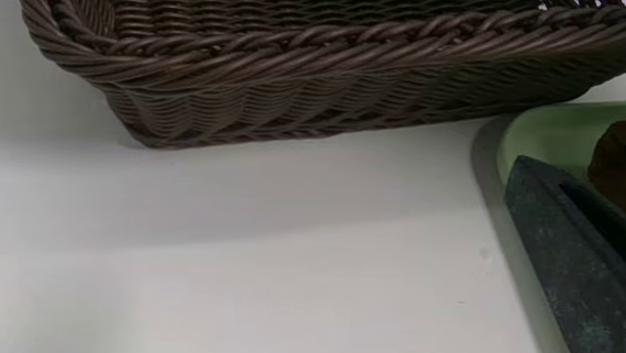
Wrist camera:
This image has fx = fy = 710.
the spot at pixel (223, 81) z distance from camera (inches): 9.1
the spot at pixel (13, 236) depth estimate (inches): 11.2
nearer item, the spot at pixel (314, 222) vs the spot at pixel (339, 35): spot at pixel (339, 35)
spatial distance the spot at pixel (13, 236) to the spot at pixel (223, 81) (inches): 4.9
